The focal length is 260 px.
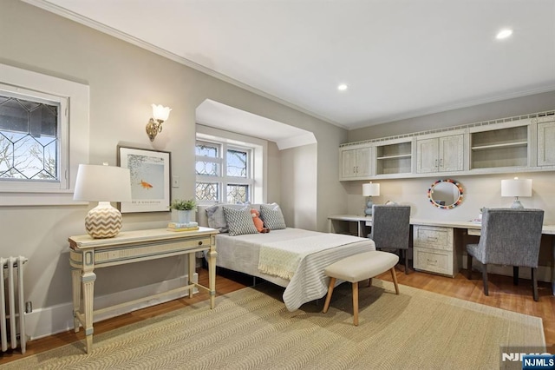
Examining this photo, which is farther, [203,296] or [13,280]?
[203,296]

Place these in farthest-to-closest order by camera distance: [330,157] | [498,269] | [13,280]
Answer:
[330,157] → [498,269] → [13,280]

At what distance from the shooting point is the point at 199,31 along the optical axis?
2346 millimetres

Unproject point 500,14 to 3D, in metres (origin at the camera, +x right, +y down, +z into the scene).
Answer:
(1.77, -1.35, 2.06)

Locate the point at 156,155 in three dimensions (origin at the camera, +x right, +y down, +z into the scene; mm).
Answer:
(-1228, -295, 2641)

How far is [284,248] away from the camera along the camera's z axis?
261 centimetres

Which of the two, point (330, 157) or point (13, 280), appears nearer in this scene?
point (13, 280)

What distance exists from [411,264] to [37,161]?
4.73 meters

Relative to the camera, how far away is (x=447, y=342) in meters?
1.94

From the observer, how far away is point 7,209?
1.88 m

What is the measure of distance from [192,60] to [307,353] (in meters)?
2.96

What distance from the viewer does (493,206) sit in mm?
3750

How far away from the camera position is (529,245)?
275cm

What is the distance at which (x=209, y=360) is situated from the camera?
173 centimetres

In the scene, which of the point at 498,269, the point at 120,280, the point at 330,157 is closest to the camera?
the point at 120,280

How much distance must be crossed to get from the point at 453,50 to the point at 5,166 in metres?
3.98

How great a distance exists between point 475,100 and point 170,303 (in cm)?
480

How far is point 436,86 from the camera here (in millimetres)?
3396

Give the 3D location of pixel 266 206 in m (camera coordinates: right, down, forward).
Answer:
(-0.17, 0.33, 4.10)

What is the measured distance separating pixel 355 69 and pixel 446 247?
2645mm

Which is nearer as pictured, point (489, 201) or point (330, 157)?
point (489, 201)

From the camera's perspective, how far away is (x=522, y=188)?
330 cm

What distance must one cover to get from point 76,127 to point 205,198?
2.23 metres
